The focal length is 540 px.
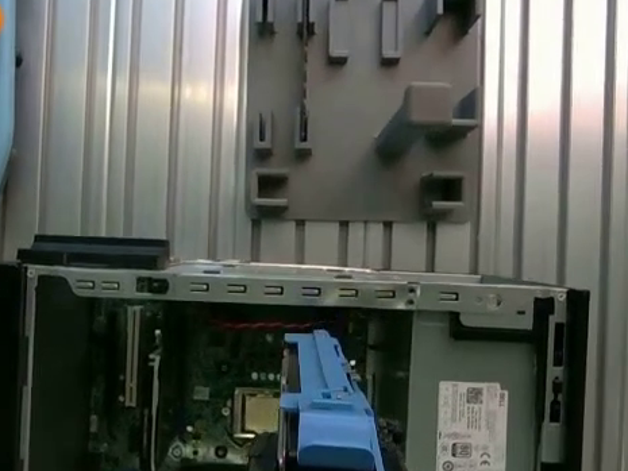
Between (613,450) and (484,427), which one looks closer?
(484,427)

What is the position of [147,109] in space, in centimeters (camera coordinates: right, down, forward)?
(-15.3, -11.5, 48.5)

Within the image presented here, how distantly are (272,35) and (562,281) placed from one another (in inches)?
13.58

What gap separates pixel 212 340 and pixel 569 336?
0.282 m

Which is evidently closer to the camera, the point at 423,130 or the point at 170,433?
the point at 423,130

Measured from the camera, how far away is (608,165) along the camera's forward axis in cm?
49.6

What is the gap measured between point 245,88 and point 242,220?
12.1 cm

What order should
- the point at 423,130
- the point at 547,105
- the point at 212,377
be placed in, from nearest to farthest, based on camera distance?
the point at 423,130
the point at 212,377
the point at 547,105

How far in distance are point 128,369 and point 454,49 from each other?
1.323ft

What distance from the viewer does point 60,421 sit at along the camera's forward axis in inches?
14.80

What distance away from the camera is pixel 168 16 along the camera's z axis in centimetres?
48.8

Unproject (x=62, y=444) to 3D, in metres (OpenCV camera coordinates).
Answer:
(-0.186, 0.155, 0.382)

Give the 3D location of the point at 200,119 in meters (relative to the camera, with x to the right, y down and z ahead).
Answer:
(-0.104, -0.106, 0.486)

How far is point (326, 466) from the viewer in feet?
0.403

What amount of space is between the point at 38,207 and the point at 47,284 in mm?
178

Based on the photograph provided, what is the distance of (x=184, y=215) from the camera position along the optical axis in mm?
484

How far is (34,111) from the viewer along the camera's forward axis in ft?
1.580

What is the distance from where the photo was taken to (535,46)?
1.633 ft

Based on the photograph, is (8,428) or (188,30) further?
(188,30)

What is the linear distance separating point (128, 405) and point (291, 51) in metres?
0.342

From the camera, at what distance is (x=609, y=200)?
49.6cm

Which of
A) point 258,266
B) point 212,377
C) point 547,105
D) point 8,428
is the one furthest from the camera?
point 547,105

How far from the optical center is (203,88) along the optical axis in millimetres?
487
